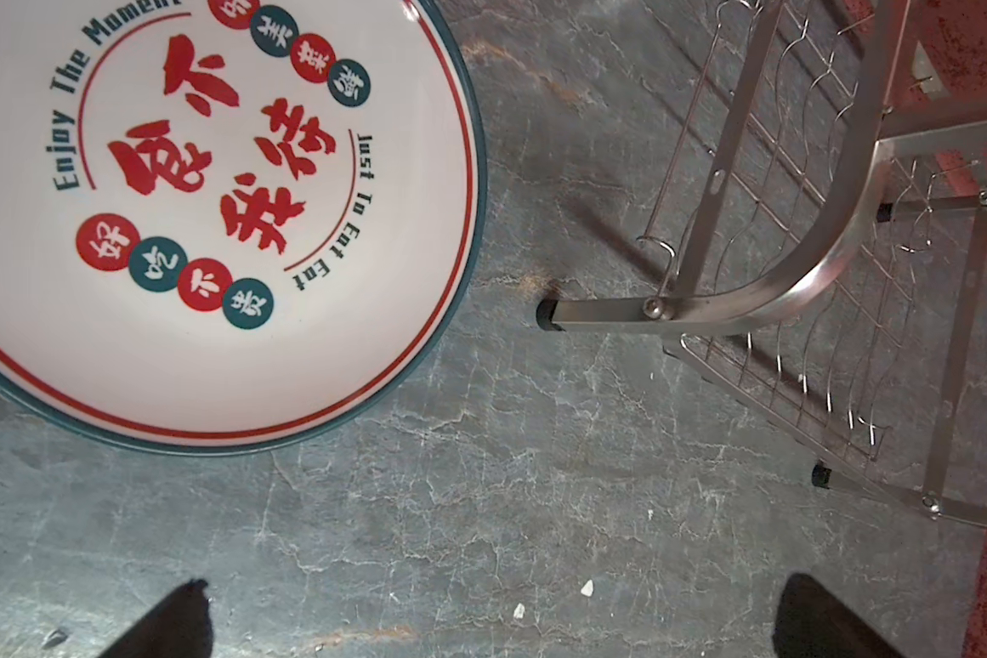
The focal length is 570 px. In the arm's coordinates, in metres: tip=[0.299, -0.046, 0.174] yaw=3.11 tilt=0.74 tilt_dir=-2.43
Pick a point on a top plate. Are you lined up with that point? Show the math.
Top plate: at (163, 133)
Going straight down, the gripper lands at: (282, 432)
Offset right in the image: about -0.037 m
Offset up in the image: about 0.102 m
Image right, in the arm's axes = (cos(yaw), sin(yaw)) = (cos(3.11), sin(3.11)) = (-1.000, 0.032)
Image up, in the arm's axes = (-sin(yaw), cos(yaw)) = (-0.032, -1.000)
Move = offset right * image right + offset up * image up = -0.037 * (-1.000, 0.032) + 0.102 * (-0.032, -1.000) = (0.034, -0.103) m
Goal = tip + move = (0.299, -0.046) + (0.034, -0.103) = (0.333, -0.149) m
Length of the move = sqrt(0.034^2 + (-0.103)^2) = 0.108 m
Lined up (within 0.02 m)? 0.108 >= 0.02, so no
